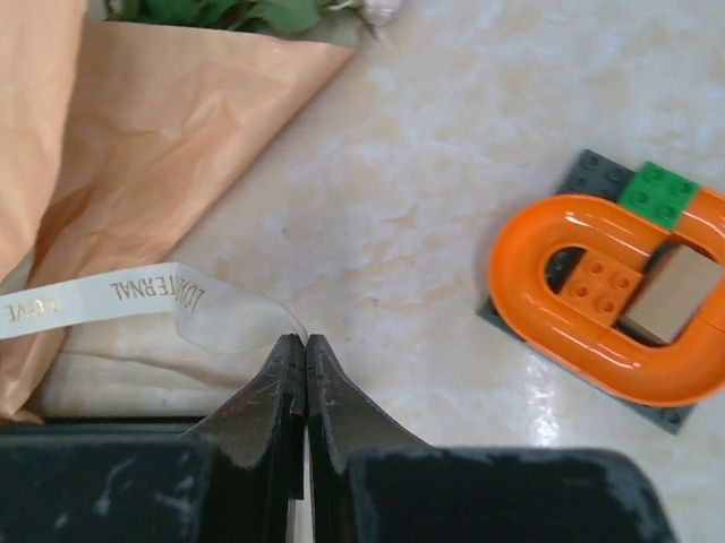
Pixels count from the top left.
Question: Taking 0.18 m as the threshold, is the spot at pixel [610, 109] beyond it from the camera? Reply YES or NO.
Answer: YES

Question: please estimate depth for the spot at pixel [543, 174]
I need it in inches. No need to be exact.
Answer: The spot at pixel [543, 174] sits about 13 in away.

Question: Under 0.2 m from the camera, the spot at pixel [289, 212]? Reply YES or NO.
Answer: NO

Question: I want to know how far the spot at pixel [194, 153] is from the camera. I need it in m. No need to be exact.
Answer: Maybe 0.34 m.

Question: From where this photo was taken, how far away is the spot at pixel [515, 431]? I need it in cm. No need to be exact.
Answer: Looks like 31 cm.

